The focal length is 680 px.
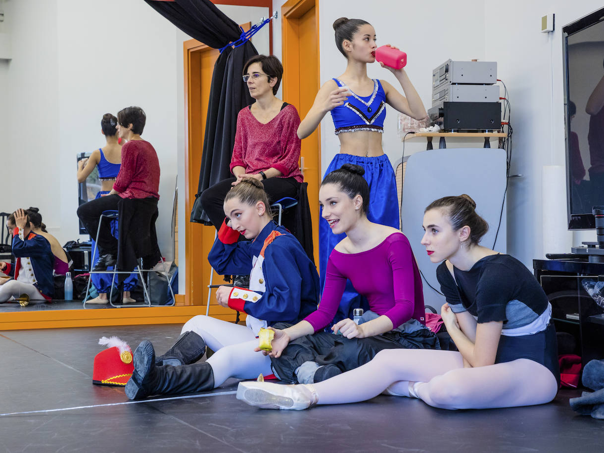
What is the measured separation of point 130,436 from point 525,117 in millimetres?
3103

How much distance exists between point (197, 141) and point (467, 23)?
81.2 inches

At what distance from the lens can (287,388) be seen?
2036mm

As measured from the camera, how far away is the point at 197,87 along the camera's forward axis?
16.5 ft

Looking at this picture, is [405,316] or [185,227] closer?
[405,316]

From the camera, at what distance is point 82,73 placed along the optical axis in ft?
15.3

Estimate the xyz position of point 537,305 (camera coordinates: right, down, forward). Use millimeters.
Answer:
(717, 240, 2050)

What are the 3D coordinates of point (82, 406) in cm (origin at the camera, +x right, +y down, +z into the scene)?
(-71, 58, 221)

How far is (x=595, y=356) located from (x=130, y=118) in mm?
3496

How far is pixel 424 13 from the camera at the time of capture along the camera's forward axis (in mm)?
4445

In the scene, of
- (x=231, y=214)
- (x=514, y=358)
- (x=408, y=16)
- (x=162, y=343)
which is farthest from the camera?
(x=408, y=16)

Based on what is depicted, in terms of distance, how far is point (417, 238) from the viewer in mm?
3736

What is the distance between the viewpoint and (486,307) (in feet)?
6.52

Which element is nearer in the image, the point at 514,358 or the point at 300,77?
the point at 514,358

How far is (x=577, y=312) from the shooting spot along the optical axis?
8.33ft

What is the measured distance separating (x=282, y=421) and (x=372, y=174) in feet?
5.15

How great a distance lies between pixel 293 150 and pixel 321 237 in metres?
0.71

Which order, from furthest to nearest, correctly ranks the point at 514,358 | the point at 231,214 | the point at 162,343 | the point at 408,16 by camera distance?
the point at 408,16, the point at 162,343, the point at 231,214, the point at 514,358

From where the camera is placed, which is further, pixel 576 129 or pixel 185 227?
pixel 185 227

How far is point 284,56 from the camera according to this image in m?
4.98

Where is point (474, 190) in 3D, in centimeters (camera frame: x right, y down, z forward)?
(96, -20, 376)

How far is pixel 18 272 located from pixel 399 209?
2562mm

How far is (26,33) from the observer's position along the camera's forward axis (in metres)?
4.45
